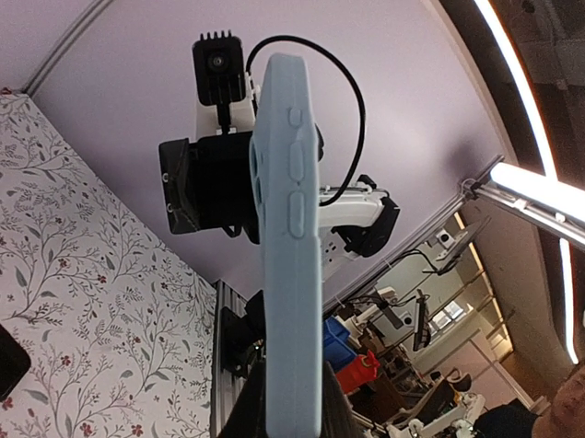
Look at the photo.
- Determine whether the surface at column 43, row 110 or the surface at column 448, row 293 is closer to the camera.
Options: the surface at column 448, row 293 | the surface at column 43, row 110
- the surface at column 43, row 110
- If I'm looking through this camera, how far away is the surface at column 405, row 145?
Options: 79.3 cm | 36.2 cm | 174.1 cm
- 79.3 cm
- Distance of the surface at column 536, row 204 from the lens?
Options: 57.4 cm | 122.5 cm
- 57.4 cm
